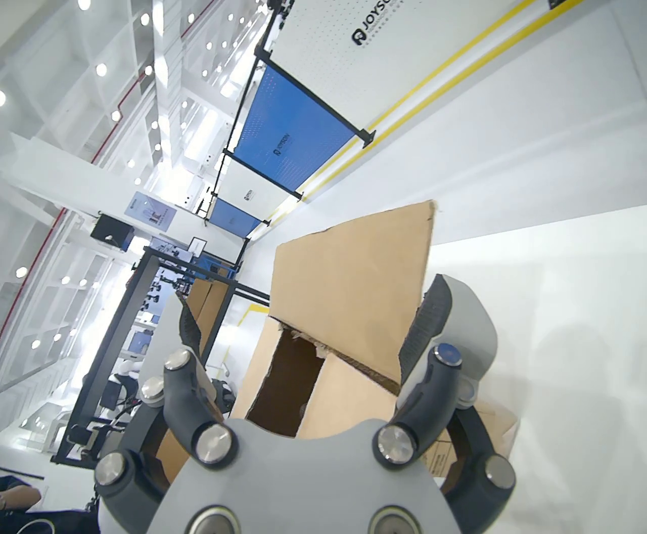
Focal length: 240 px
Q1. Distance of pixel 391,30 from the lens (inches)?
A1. 55.5 in

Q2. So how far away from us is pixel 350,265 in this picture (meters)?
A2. 0.218 m

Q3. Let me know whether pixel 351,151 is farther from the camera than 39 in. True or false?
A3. true

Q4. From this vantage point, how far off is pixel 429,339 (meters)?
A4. 0.083 m

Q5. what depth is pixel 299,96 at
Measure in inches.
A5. 78.3 in

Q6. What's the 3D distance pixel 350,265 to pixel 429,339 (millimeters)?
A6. 138 mm

